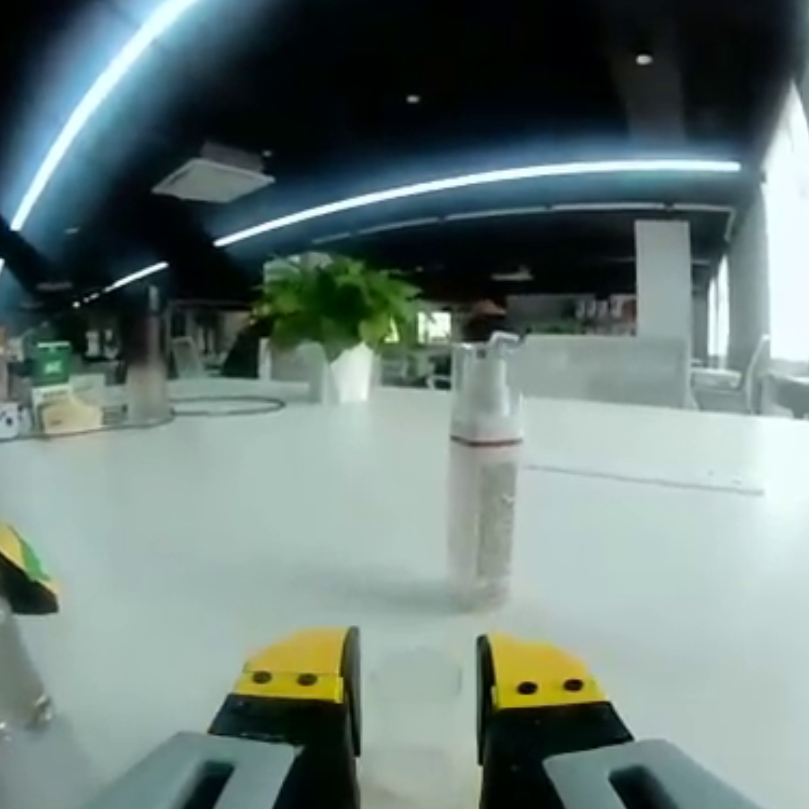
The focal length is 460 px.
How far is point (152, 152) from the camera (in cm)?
287.9
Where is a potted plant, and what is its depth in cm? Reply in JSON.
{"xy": [335, 303], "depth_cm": 86.1}
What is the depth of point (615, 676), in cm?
15.0
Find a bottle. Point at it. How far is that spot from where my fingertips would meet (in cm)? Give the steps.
Where the fingertips would meet: at (471, 603), depth ≈ 12.8 cm
Bottle: at (488, 413), depth ≈ 19.4 cm
Ahead = object depth − fingertip depth = 19.4 − 12.8 = 6.6 cm
Right of the fingertips ≈ 1.2 cm
Down from the fingertips ≈ -5.7 cm
Straight-line distance = √(ahead² + right² + down²) = √(6.6² + 1.2² + (-5.7)²) = 8.8 cm
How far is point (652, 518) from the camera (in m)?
0.316
